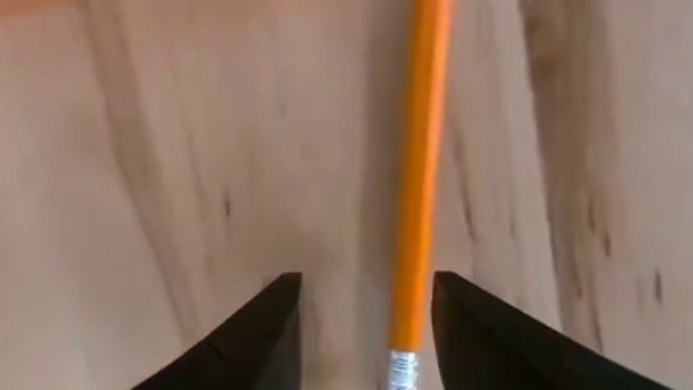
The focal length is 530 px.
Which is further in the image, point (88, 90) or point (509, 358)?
point (88, 90)

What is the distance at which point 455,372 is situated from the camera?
91 mm

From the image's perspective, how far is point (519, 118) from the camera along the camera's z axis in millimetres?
120

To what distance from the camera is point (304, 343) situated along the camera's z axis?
13.7 cm

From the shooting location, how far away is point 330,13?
0.390 feet

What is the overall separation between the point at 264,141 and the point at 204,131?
0.60 inches

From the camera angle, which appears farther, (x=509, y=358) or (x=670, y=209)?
(x=670, y=209)

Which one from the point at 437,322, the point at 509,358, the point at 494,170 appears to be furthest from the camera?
the point at 494,170

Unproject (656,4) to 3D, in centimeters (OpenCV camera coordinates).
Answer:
(6.5, -4.0, 11.3)

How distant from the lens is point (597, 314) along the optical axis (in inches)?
5.01

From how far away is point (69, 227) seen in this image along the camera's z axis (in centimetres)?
13.7

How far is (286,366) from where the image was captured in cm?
8.0

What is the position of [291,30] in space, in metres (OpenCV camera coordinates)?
(-0.013, -0.037, 0.120)

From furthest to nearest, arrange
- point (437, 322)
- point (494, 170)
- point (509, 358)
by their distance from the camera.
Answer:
point (494, 170) → point (437, 322) → point (509, 358)

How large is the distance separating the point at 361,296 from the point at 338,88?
0.168 ft

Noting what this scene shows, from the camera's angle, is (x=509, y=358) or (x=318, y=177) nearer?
(x=509, y=358)

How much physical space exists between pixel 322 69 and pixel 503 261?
62 mm

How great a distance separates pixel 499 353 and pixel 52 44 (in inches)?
4.83

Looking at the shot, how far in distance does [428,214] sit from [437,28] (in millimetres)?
40

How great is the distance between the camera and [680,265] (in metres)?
0.12

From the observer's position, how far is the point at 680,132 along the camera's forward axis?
0.12 m

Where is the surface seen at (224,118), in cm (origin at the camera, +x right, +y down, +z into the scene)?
(-2.9, -1.8, 12.6)

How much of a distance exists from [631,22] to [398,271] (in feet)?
0.24
